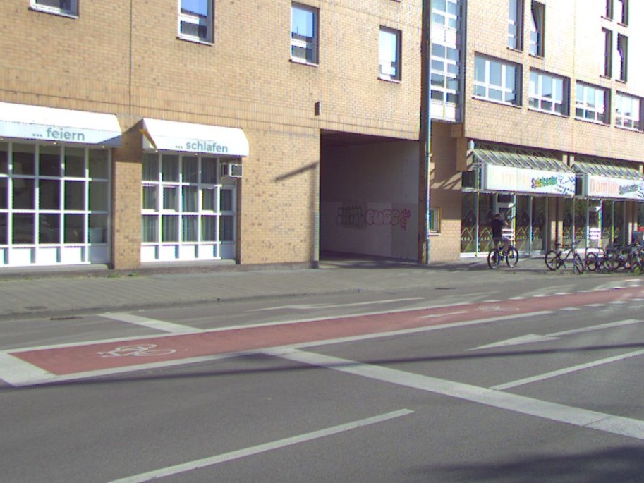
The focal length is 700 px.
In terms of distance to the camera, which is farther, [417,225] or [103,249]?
[417,225]

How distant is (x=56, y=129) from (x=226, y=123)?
16.5ft

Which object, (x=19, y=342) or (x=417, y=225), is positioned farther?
(x=417, y=225)

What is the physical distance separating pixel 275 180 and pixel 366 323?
1068 cm

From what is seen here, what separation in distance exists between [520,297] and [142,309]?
804 cm

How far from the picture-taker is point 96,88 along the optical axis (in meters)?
17.3

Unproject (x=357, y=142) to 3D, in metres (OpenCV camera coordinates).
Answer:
(1.42, -3.84, 27.99)

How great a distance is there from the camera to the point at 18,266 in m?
16.3

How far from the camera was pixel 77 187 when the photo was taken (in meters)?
19.4

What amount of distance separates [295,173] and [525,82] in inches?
513

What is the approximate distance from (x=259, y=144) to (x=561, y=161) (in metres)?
16.4

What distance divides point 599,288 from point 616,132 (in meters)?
19.8

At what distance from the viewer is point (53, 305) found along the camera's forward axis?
12.2 meters

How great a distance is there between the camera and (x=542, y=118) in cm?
3036

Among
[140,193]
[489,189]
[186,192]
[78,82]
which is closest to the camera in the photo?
[78,82]

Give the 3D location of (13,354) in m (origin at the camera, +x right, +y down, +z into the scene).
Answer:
(-3.62, 1.28, 8.22)

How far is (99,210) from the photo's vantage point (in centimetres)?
1772

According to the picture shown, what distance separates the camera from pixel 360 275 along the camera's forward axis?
19218 mm

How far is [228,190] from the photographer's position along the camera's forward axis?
2038 cm

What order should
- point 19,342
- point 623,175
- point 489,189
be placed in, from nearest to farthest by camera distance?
point 19,342, point 489,189, point 623,175

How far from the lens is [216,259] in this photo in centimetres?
1980

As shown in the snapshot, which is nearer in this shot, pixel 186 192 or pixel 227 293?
pixel 227 293

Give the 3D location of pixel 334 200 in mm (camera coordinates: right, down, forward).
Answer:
(529, -1634, 29056)
